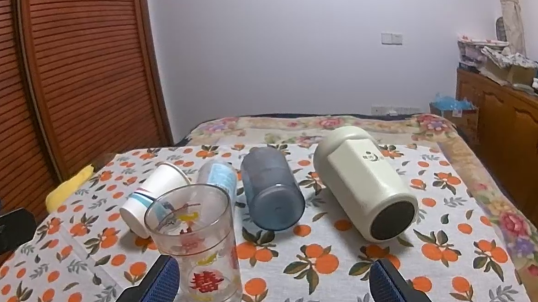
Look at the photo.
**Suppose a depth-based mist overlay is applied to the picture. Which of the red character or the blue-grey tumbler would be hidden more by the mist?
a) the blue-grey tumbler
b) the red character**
a) the blue-grey tumbler

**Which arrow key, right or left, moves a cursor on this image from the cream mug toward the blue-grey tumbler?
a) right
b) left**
b) left

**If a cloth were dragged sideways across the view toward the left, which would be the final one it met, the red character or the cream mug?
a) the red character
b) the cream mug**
a) the red character

